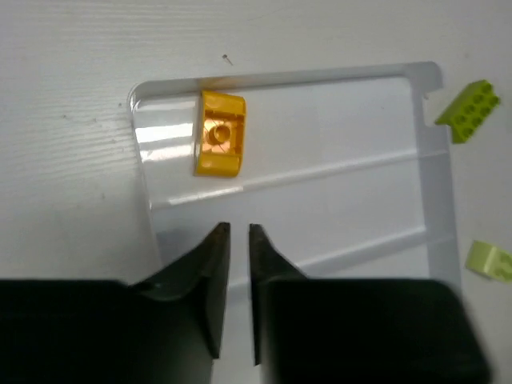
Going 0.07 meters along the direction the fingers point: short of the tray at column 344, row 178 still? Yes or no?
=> yes
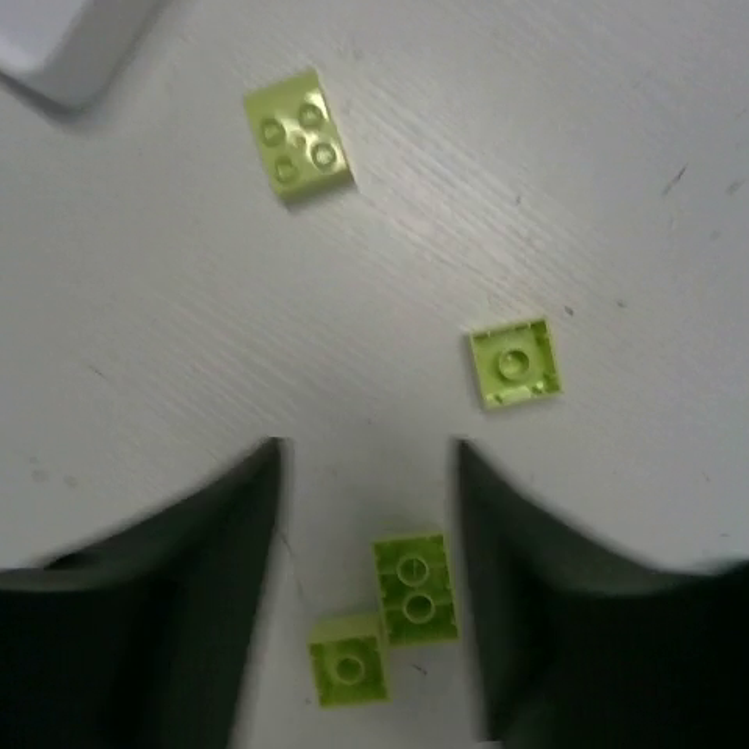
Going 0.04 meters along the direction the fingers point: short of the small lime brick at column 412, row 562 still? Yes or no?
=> no
